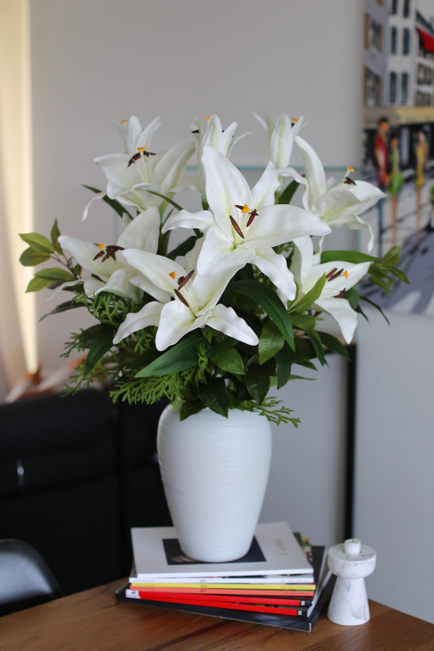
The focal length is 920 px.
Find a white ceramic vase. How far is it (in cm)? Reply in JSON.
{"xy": [214, 479], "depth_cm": 118.1}
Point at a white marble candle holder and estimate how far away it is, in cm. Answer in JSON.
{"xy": [350, 582], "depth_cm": 115.5}
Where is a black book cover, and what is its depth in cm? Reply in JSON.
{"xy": [252, 616], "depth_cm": 117.2}
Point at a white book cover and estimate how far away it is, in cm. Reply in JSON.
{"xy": [254, 564], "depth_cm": 121.0}
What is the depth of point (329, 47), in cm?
178.0
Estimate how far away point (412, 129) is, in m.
1.619
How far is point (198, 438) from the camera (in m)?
1.183
